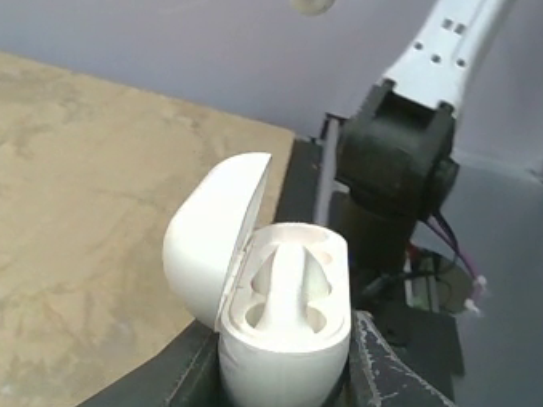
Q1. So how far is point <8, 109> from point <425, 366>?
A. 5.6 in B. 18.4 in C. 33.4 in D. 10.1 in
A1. B. 18.4 in

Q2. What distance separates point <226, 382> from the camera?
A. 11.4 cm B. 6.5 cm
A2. A. 11.4 cm

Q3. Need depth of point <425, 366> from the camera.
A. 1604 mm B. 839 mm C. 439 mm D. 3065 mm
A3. C. 439 mm

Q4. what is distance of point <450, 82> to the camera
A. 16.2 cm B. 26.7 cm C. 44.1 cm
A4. C. 44.1 cm

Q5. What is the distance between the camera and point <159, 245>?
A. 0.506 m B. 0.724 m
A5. A. 0.506 m

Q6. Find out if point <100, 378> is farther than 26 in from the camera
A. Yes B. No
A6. B. No

